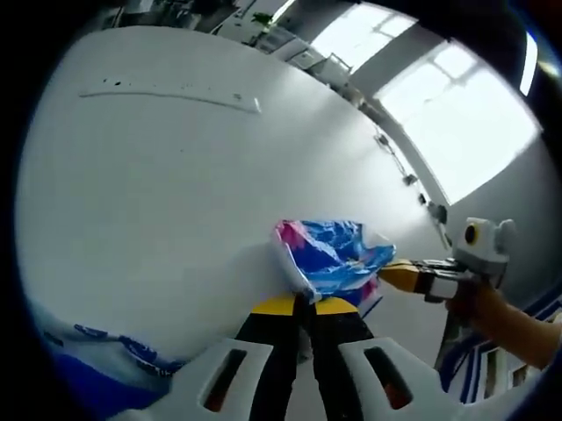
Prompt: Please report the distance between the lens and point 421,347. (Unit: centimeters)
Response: 23.1

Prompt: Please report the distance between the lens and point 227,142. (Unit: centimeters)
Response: 18.3

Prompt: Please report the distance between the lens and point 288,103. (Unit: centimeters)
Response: 34.7

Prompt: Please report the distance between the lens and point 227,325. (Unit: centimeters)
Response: 10.2

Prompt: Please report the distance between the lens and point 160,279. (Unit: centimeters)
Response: 8.9

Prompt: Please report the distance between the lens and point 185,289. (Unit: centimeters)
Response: 9.7

